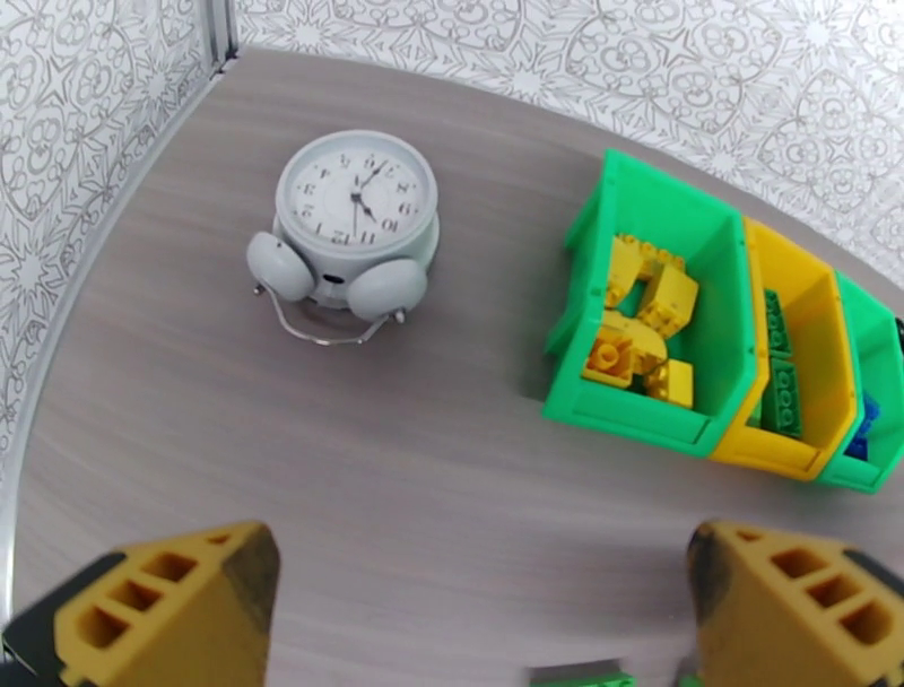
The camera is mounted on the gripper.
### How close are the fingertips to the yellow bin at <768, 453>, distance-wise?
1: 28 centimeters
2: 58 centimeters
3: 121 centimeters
1: 28 centimeters

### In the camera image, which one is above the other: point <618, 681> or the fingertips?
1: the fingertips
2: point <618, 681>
1: the fingertips

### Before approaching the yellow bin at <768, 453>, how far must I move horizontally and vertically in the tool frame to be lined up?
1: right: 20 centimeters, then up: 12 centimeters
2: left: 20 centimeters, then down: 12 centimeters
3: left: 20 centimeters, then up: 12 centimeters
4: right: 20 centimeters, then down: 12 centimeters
4: right: 20 centimeters, then down: 12 centimeters

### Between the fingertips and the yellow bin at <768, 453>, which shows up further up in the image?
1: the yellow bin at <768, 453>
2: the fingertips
1: the yellow bin at <768, 453>

